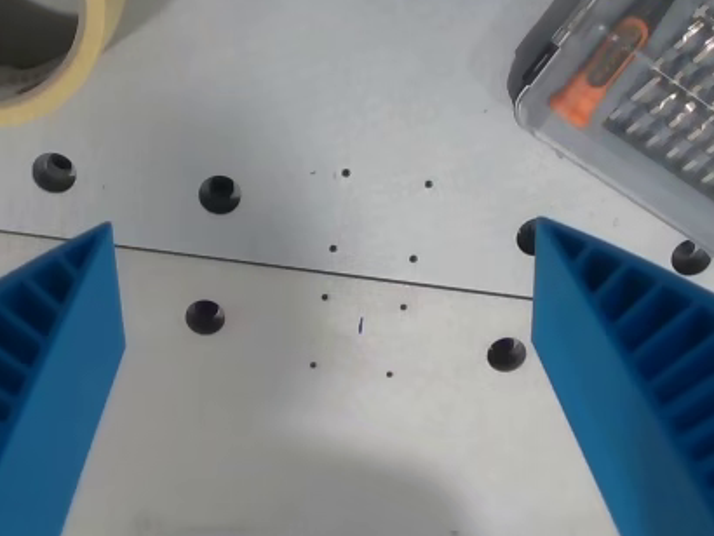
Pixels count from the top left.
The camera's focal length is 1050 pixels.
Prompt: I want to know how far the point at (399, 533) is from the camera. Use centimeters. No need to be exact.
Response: 53 cm.

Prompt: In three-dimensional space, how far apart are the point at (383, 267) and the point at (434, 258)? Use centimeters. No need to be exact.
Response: 2 cm.

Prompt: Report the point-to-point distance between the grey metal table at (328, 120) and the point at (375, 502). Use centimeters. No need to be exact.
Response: 20 cm.

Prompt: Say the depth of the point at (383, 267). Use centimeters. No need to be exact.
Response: 47 cm.

